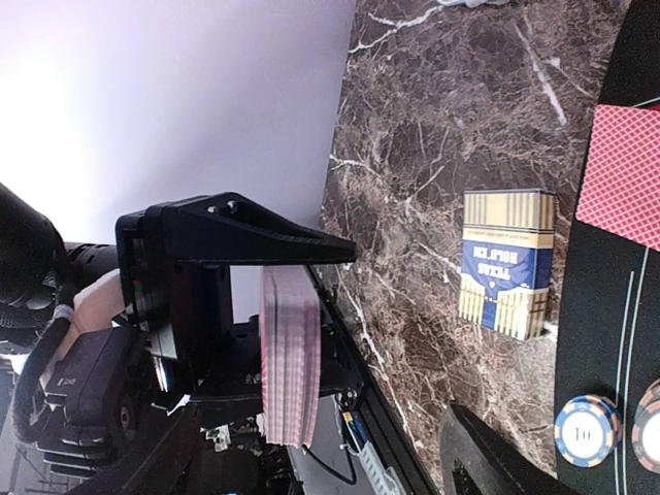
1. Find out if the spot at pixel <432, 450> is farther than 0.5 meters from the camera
no
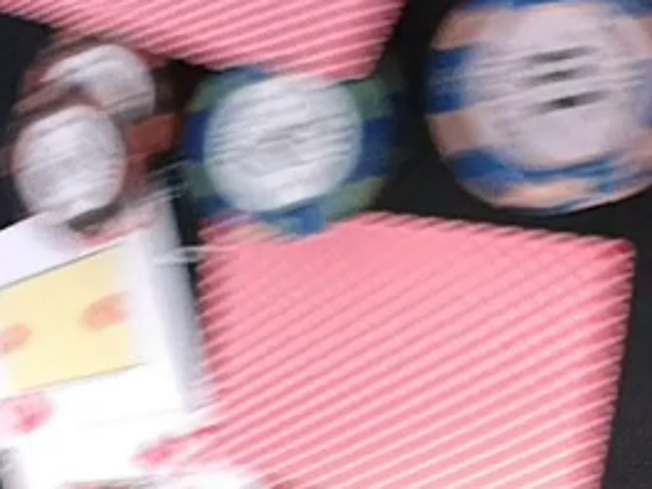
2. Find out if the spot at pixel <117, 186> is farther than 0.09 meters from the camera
yes
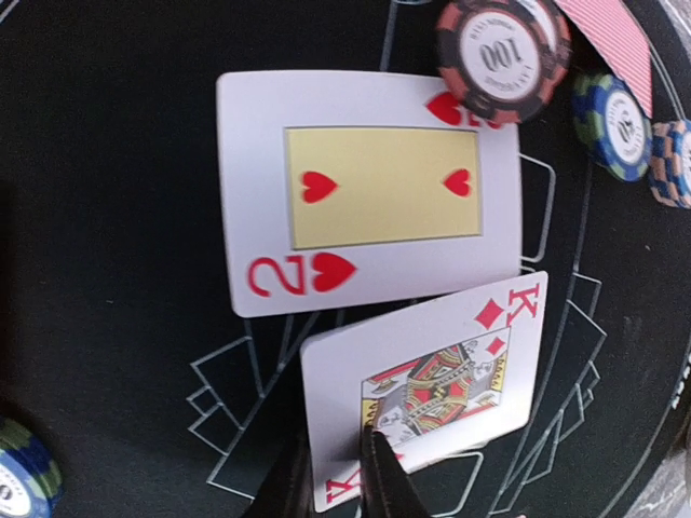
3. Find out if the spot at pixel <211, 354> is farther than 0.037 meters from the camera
yes
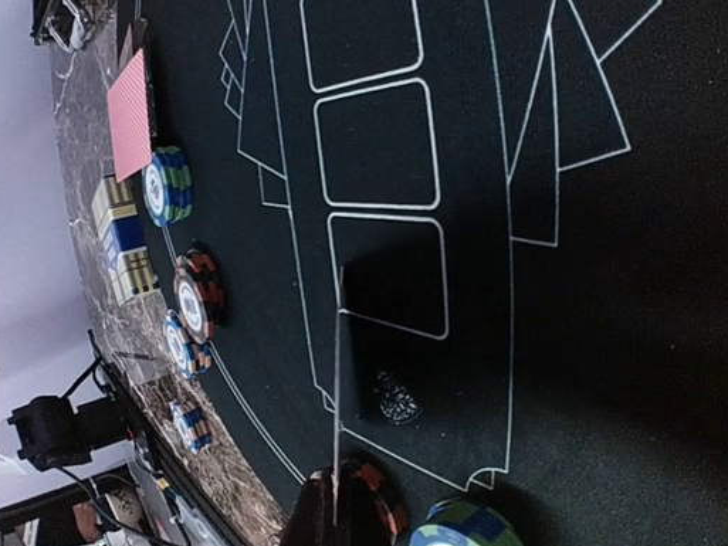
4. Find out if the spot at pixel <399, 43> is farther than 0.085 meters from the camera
yes
